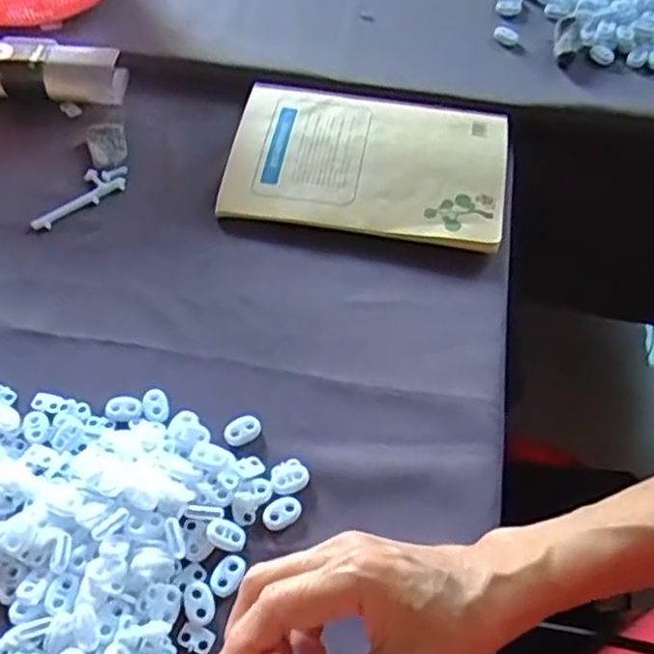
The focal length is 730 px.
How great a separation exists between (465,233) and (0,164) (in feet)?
1.208

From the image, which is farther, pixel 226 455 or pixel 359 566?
pixel 226 455

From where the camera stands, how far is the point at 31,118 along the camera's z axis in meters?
0.604

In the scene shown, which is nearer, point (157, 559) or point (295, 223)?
point (157, 559)

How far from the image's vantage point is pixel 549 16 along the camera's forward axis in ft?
2.214

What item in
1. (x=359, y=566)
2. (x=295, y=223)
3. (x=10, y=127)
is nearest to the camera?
(x=359, y=566)

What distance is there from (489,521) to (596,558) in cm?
9.7

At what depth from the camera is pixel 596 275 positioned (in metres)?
0.719

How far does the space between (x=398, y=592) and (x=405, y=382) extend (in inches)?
7.45

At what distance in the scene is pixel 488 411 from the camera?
0.456 metres

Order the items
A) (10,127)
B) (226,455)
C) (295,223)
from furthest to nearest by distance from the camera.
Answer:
(10,127) > (295,223) > (226,455)

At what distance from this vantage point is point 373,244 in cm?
53.1

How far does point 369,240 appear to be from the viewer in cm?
53.1

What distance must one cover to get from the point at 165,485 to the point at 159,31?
0.458 metres

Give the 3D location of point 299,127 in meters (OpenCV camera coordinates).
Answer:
(-0.022, -0.158, 0.582)

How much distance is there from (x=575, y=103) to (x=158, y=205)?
0.350 meters

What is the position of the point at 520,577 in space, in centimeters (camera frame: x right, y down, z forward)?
(8.5, 10.9, 31.5)

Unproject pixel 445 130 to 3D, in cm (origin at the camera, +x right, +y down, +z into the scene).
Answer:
(9.2, -15.3, 57.2)

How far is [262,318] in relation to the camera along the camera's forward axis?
0.494 m

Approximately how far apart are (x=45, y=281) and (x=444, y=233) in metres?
0.286

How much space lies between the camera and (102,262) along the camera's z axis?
0.521m

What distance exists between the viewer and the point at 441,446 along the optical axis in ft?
1.441

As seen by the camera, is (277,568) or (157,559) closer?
(277,568)
